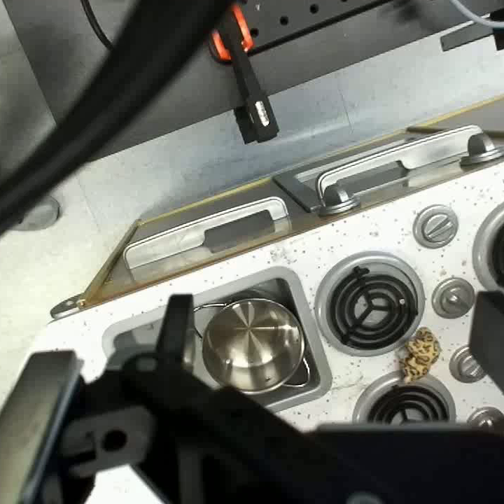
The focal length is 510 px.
Suppose the image is cut down the middle and the two halves trade places. Would the burner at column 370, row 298 then sit in the right-hand half?
[A] yes
[B] no
[B] no
If a spotlight crossed the photo starting at the right edge, would it light the burner after or before lighting the centre?
[A] after
[B] before
[B] before
